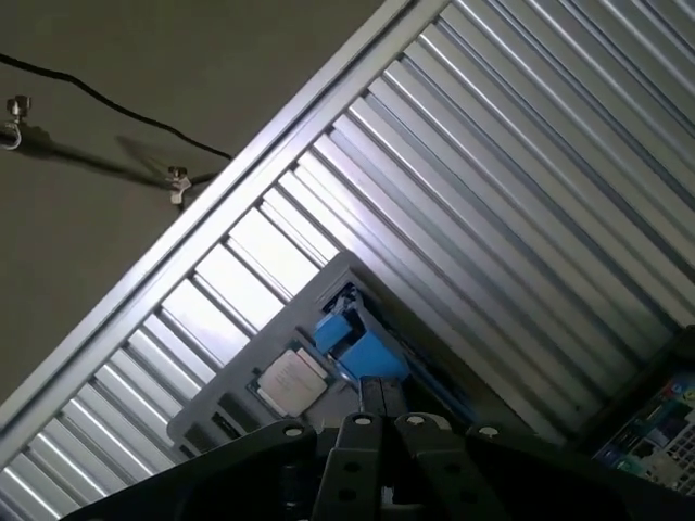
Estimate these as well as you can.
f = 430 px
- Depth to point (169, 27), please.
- 42.3 inches
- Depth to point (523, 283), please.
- 13.2 inches
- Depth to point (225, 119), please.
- 41.2 inches
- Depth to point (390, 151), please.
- 13.0 inches
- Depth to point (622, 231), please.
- 13.1 inches
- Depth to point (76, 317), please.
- 41.8 inches
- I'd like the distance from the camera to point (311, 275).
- 13.1 inches
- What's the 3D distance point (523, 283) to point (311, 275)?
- 6.5 inches
